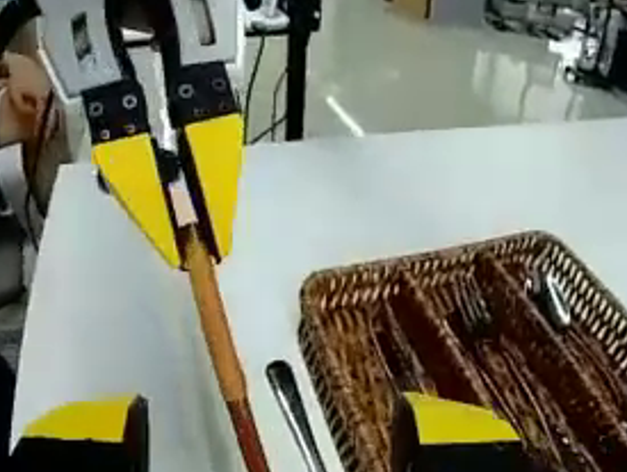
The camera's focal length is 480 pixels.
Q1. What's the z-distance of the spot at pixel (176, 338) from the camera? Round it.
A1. About 14 inches from the camera.

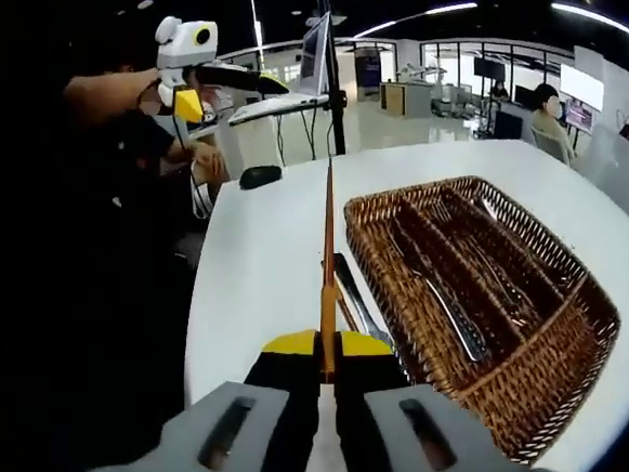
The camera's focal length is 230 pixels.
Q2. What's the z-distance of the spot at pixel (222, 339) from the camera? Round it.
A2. About 9 inches from the camera.

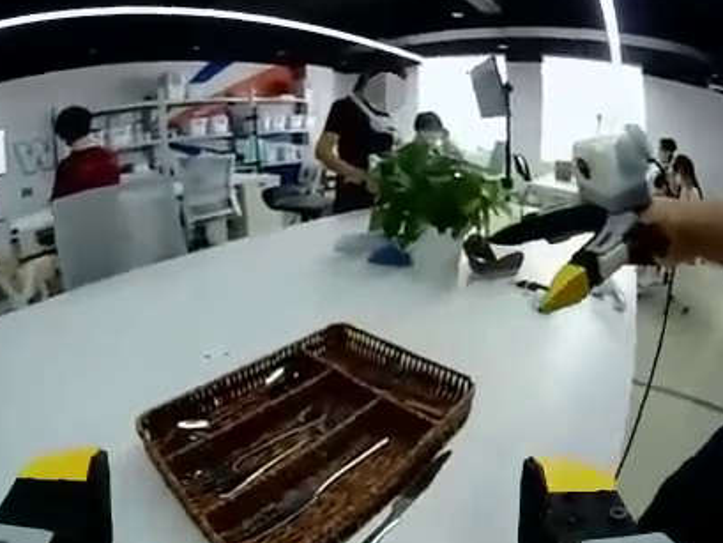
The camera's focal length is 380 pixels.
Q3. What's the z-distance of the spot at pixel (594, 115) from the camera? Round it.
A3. About 146 inches from the camera.

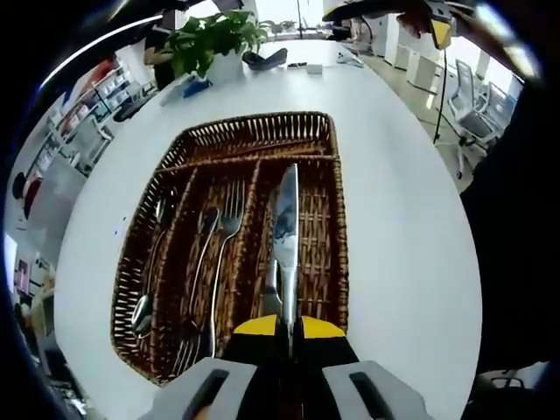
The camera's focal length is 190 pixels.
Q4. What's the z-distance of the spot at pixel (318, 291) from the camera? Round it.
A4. About 6 inches from the camera.

